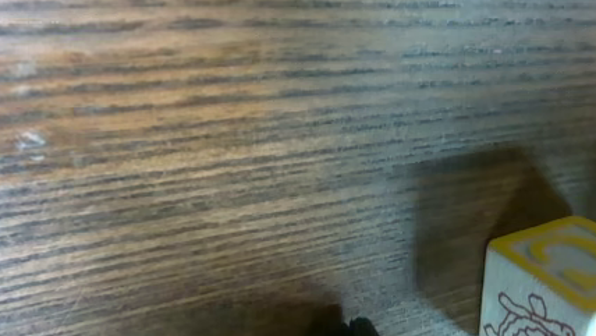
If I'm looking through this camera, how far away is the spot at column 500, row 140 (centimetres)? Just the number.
9.5
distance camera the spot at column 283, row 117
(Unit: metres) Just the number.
0.080
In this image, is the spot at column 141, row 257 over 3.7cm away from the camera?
yes
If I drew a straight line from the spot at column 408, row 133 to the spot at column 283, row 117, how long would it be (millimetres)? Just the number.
26
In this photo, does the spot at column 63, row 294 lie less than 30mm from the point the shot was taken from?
no
